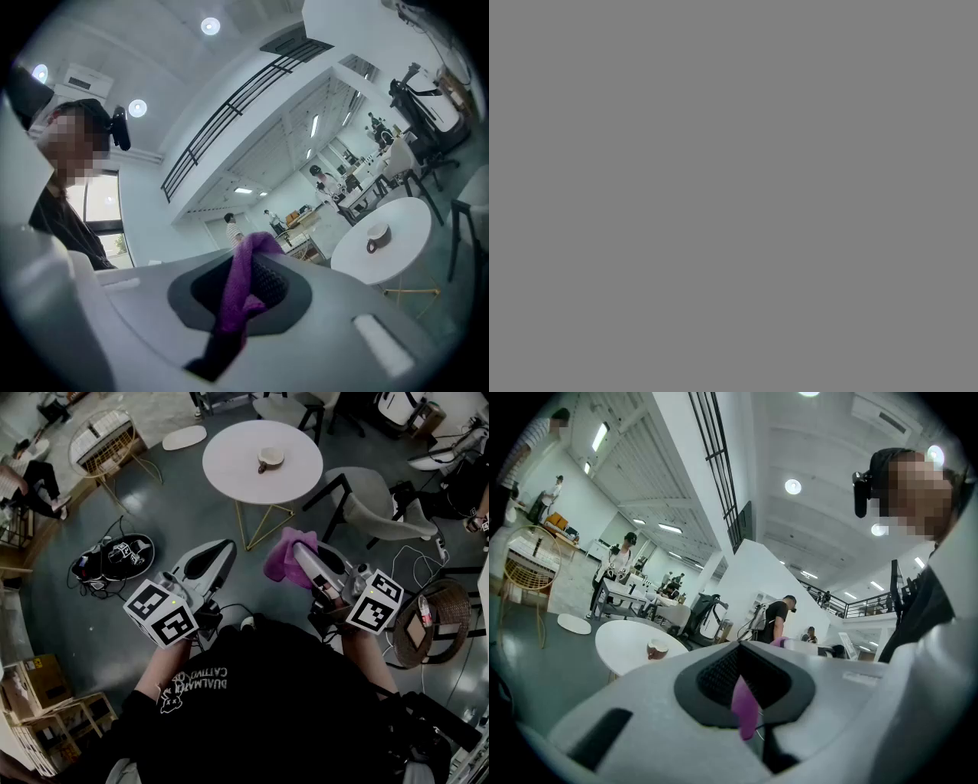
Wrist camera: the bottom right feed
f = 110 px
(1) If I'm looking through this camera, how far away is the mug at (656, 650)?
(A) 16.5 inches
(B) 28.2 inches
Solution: A
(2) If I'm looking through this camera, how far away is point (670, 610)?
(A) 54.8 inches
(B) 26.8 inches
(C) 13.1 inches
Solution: A
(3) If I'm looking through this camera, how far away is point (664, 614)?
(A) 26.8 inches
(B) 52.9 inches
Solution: B
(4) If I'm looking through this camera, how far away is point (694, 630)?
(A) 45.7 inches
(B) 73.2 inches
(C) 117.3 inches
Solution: B
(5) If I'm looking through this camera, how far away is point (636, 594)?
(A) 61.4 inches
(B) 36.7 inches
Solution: A
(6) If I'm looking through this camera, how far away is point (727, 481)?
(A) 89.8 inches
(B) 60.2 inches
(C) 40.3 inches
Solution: A
